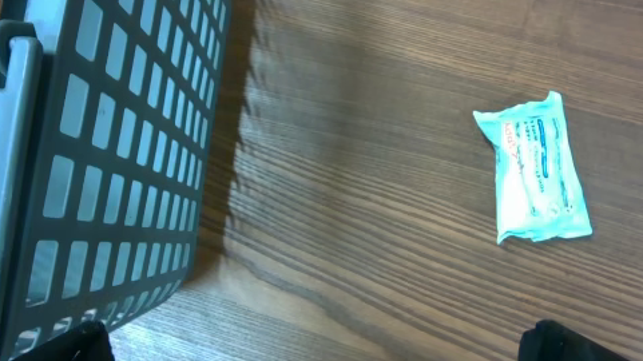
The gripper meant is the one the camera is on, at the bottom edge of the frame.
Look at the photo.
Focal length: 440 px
Q: How much do the fingers need to go left or right to get in line with the small teal packet at pixel (538,183)?
A: Right: 17.8 centimeters.
Q: Is the grey basket at pixel (68,242) on the left or right of the gripper as seen in the photo?
A: Left.
Q: Given the gripper's current pointing direction, how far ahead of the fingertips is the grey basket at pixel (68,242)?
A: About 9.5 centimeters.
Q: Tool tip moves 10 centimeters along its heading. Still short of the small teal packet at pixel (538,183) afterwards? Return a boolean.
A: True
